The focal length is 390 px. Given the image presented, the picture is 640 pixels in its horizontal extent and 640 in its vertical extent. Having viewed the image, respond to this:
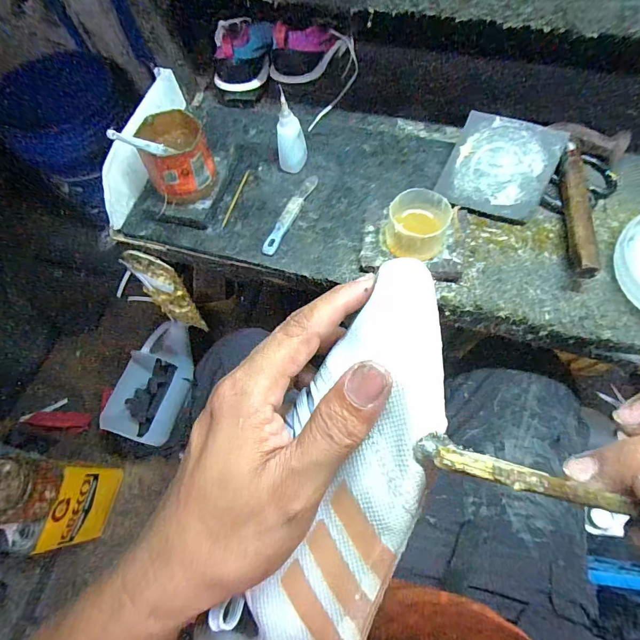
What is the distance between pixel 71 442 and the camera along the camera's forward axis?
2.519 ft

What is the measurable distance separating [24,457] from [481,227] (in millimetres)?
828

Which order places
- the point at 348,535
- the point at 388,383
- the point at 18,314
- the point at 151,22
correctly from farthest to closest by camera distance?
the point at 18,314 > the point at 151,22 > the point at 348,535 > the point at 388,383

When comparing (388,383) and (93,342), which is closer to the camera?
(388,383)

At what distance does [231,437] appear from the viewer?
159 millimetres

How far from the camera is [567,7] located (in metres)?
0.370

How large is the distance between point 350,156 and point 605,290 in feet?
1.148

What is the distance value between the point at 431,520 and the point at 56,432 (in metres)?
0.715

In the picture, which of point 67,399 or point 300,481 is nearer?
point 300,481

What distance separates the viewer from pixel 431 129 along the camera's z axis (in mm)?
562

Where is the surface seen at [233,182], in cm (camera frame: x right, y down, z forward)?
(-11.8, -18.8, 53.3)

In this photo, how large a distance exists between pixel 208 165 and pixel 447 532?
50.0 cm

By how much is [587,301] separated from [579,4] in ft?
0.945

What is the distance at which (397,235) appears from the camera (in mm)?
429

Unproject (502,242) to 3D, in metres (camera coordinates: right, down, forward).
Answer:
(0.218, -0.092, 0.463)

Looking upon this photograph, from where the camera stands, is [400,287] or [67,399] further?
[67,399]

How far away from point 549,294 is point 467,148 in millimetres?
203

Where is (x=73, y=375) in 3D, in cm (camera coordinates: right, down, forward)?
(-68.2, 15.5, 107.8)

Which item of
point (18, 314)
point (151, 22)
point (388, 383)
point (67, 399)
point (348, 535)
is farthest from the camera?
point (67, 399)

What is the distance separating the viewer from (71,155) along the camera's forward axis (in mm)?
983

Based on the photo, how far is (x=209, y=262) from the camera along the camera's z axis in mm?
511

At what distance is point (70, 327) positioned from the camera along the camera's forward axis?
3.449 feet

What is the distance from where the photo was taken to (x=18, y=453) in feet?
2.286
